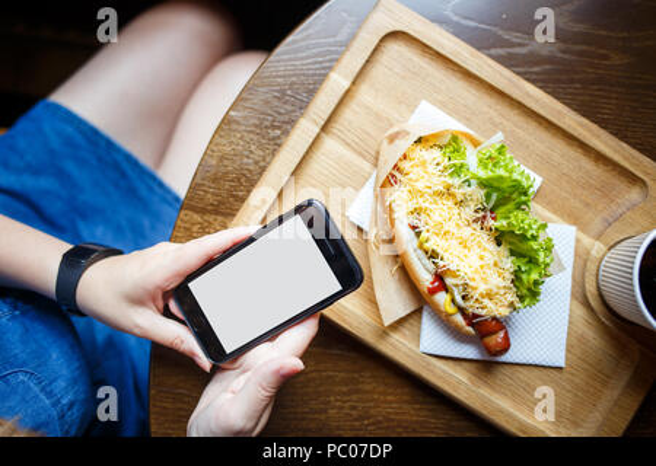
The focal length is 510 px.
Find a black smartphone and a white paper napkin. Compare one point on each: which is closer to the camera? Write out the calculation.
Black smartphone: pixel (268, 283), depth ~ 38.1 cm
White paper napkin: pixel (525, 322), depth ~ 42.6 cm
Compare the depths: 38.1 < 42.6
Answer: black smartphone
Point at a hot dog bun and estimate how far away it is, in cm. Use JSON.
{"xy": [419, 257], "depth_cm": 42.3}
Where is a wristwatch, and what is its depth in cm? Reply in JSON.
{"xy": [76, 271], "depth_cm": 38.4}
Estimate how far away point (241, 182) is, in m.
0.419
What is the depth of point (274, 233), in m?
0.379
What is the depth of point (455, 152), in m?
0.413
